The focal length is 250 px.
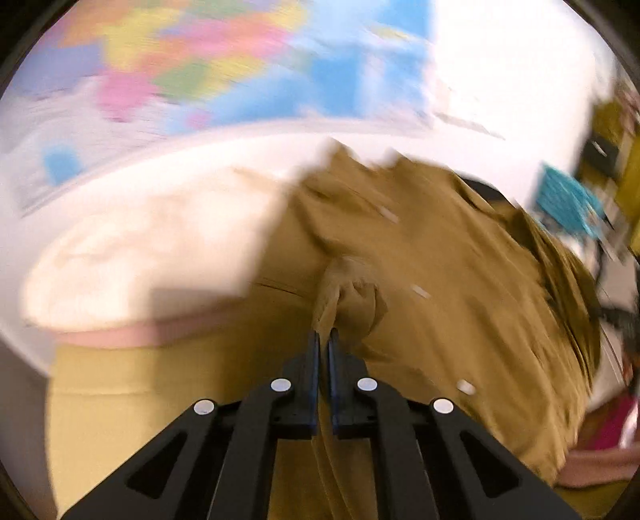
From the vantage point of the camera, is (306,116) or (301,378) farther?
(306,116)

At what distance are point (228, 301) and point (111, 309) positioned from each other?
150mm

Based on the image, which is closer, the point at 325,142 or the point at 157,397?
the point at 157,397

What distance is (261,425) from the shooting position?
2.22 inches

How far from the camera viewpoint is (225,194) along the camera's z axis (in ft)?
0.959

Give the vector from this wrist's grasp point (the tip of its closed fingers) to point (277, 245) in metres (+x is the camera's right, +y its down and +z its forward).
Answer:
(-0.048, -0.064, 0.139)

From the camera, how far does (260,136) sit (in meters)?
0.353

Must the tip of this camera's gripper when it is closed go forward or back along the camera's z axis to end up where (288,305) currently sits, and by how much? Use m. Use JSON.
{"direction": "forward", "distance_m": 0.103}

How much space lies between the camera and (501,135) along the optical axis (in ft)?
1.348

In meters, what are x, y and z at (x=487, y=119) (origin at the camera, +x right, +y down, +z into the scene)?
(0.378, -0.344, 0.383)

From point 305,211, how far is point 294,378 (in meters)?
0.247

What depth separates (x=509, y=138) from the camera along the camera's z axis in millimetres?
418

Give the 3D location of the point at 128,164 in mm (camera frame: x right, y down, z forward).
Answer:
(-339, -189, 305)

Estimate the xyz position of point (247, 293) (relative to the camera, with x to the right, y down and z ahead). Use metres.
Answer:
(-0.073, 0.022, 0.241)

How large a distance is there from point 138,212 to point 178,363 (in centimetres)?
24.8

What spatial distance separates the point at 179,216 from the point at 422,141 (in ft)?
1.461

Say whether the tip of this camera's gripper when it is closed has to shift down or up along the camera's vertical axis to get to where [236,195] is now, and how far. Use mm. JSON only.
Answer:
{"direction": "up", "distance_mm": 132}

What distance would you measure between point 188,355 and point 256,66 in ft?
1.299

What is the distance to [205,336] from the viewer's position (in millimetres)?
227

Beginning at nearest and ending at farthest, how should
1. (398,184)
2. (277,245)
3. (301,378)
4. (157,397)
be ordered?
(301,378) < (157,397) < (277,245) < (398,184)

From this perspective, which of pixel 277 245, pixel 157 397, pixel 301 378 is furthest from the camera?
pixel 277 245

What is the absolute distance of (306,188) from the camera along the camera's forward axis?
333 millimetres

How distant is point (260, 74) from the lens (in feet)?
0.908

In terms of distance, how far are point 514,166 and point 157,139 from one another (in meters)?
0.836

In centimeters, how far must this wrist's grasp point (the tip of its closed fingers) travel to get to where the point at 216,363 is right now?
13.9

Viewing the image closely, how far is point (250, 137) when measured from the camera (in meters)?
0.348

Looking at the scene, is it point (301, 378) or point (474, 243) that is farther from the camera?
point (474, 243)
